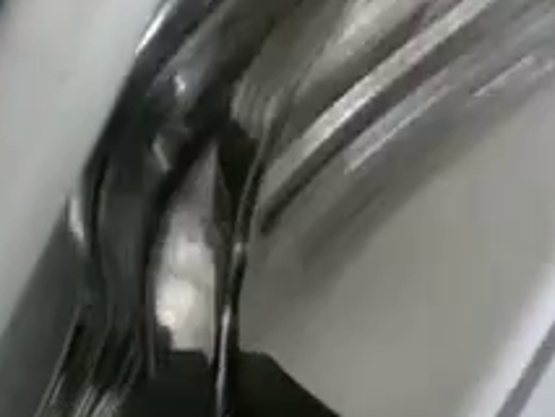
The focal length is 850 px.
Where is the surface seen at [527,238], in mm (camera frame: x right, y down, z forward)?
(29, 4, 105)

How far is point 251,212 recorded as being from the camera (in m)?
0.11

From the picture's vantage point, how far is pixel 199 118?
0.10 metres

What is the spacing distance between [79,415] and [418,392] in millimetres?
43

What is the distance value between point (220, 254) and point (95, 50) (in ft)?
0.11

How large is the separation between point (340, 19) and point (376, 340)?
41 millimetres

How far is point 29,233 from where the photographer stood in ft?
0.28

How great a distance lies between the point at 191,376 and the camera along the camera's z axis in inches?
3.71

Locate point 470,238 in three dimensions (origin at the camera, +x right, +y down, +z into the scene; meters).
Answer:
(0.023, 0.004, 0.108)

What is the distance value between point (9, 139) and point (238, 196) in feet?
0.11

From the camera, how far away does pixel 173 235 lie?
0.341 ft

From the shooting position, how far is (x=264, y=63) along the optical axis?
10.4 cm

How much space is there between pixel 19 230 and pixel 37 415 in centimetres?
3.6

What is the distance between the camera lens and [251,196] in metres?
0.11

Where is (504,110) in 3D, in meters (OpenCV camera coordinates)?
(0.026, -0.012, 0.107)

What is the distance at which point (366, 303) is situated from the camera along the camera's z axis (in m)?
0.11

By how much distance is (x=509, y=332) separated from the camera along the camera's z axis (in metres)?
0.10
